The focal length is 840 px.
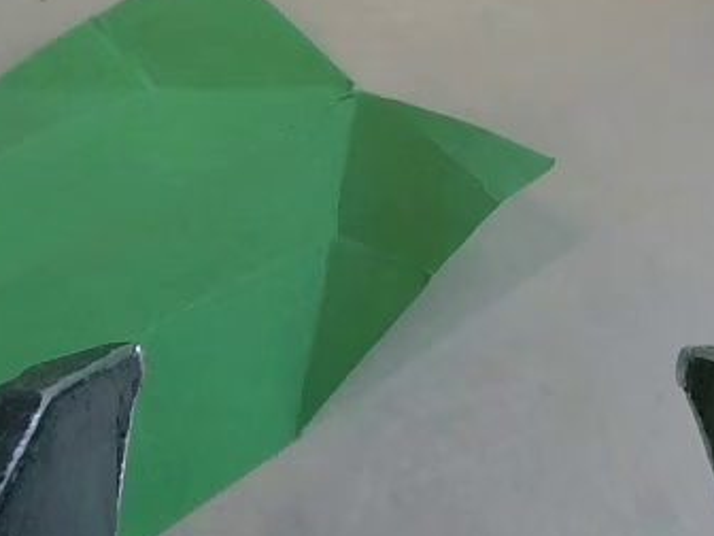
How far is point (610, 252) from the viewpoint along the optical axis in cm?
15.7

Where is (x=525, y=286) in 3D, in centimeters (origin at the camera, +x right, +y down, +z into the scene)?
(3.1, 0.3, 15.5)

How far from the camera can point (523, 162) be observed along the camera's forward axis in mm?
173

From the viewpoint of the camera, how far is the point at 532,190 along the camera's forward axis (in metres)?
0.169

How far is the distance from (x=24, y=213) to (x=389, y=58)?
0.301 feet

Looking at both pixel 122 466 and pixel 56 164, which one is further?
pixel 56 164

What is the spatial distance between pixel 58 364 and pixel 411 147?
10.5cm

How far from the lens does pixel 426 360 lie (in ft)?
0.480

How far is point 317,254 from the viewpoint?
0.545 feet

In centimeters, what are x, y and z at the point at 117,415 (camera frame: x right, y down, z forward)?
(-2.7, 1.7, 9.4)

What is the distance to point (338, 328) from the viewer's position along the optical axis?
15.3cm

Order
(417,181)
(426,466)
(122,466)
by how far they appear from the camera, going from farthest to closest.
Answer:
(417,181) > (426,466) > (122,466)

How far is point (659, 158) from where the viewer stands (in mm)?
170

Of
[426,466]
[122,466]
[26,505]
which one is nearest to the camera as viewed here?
[26,505]

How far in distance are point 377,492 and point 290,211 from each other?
0.221 ft

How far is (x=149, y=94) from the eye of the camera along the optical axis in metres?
0.206

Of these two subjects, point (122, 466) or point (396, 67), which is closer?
point (122, 466)

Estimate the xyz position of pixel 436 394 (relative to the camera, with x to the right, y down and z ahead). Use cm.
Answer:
(1.4, 2.1, 14.1)

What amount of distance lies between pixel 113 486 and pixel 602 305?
94 millimetres

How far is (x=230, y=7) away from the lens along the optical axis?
225 millimetres

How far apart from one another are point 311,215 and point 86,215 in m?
0.050

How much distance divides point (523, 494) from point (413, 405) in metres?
0.024

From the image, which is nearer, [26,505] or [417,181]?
[26,505]
